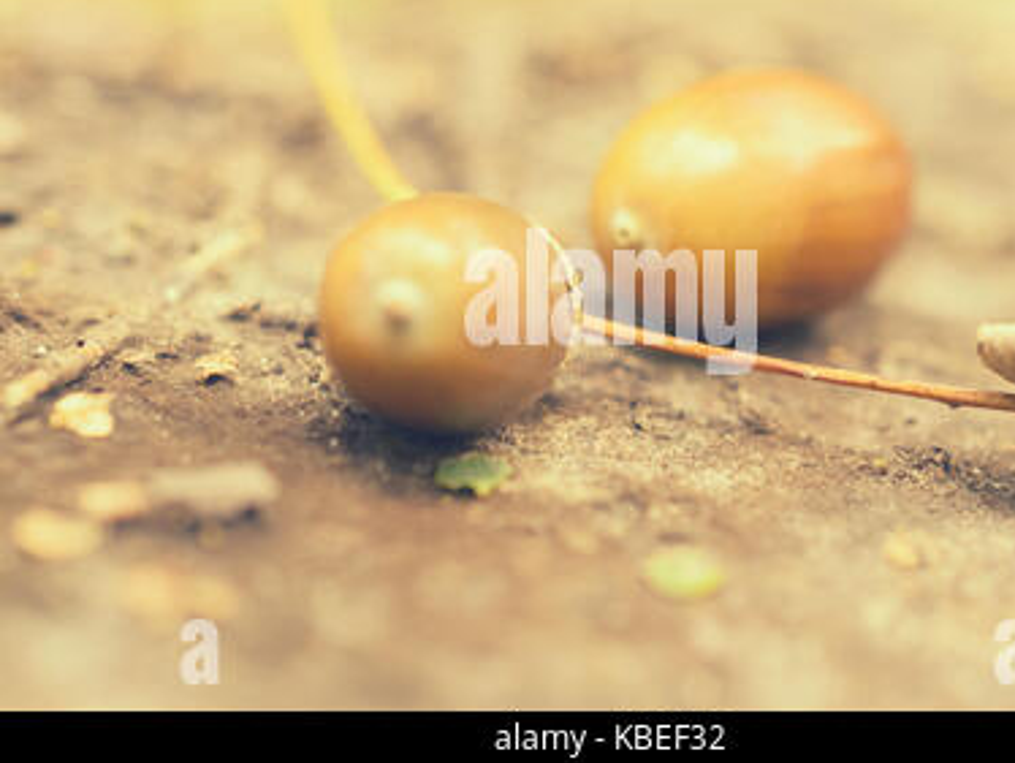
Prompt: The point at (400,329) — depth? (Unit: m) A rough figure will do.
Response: 0.10m.

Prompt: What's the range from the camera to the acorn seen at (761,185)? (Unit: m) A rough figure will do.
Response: 0.12m.

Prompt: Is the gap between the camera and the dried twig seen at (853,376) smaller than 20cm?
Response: Yes.

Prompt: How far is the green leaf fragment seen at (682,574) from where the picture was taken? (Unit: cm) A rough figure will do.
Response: 9cm.

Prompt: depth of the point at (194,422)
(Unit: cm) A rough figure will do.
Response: 10cm.

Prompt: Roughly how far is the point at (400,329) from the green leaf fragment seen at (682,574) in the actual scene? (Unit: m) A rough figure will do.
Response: 0.02m.

